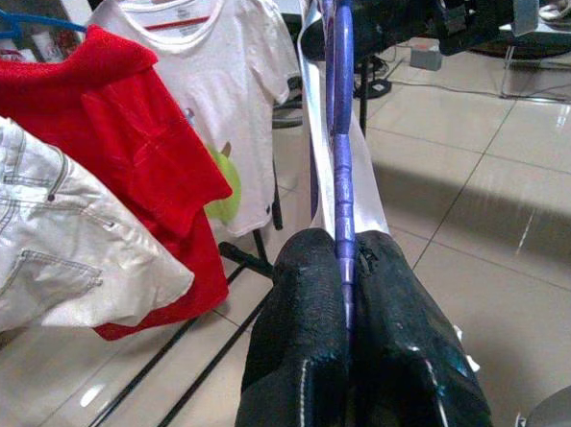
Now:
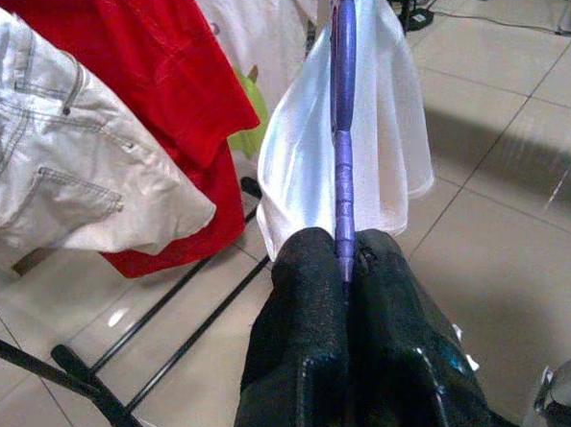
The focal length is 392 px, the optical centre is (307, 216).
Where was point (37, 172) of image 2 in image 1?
[20, 255]
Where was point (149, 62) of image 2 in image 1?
[129, 147]
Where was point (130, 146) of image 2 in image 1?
[110, 225]
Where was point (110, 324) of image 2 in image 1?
[83, 405]
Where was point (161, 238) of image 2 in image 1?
[140, 309]
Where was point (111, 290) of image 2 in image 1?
[86, 367]
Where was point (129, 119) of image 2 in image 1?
[110, 201]
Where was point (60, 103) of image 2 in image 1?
[45, 190]
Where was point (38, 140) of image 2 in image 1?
[23, 226]
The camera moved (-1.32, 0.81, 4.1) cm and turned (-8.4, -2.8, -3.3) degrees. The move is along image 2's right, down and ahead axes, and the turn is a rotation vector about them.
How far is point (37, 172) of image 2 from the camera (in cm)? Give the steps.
In image 1: (20, 255)
Lens distortion: small
Corrected for the turn = (20, 255) rotated by (8.4, 2.8, 3.3) degrees = (49, 182)
Parallax in x = 49 - 37 = 12 px
Pixels from centre = 49 - 307 = -258 px
Depth = (focal length × move right - pixels from centre × move ahead) / parallax = (392 × (-1.32) - (-258) × 4.1) / 12 = (-517.44 - (-1057.8)) / 12 = 540.36 / 12 = 45.0 cm
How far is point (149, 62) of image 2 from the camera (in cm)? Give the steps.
In image 1: (129, 147)
Lens distortion: small
Corrected for the turn = (129, 147) rotated by (8.4, 2.8, 3.3) degrees = (151, 78)
Parallax in y = 78 - 62 = 16 px
Pixels from centre = 78 - 216 = -138 px
Depth = (focal length × move down - pixels from centre × move ahead) / parallax = (392 × 0.81 - (-138) × 4.1) / 16 = (317.52 - (-565.8)) / 16 = 883.32 / 16 = 55.2 cm
